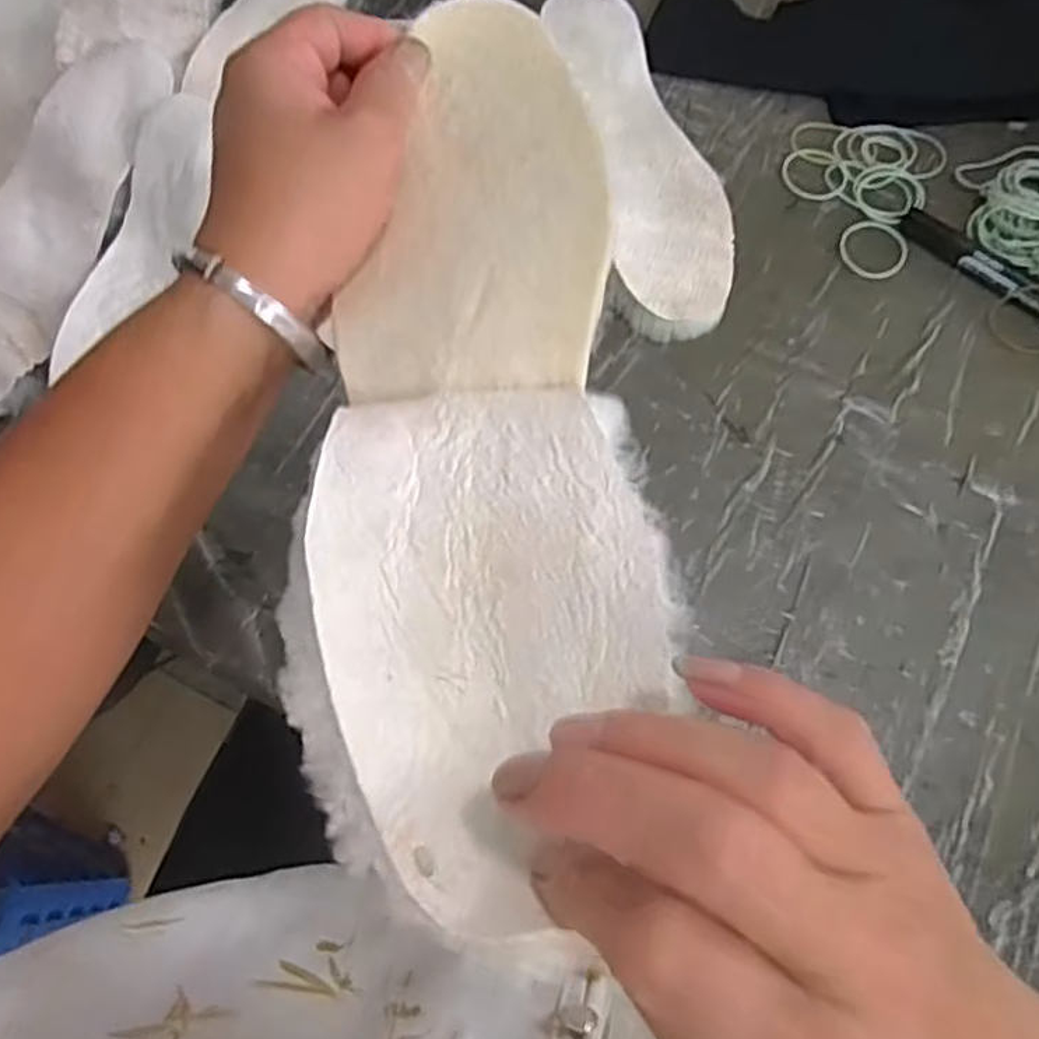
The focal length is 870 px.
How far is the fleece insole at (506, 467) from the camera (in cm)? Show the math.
Opposite edges: (483, 0), (478, 945)
True span ≈ 29.0 cm
Span in the image = √((483 − 478)² + (945 − 0)²) = 945 px
Depth = focal length × true span ÷ span in the image = 870 × 29.0 ÷ 945 = 26.7 cm
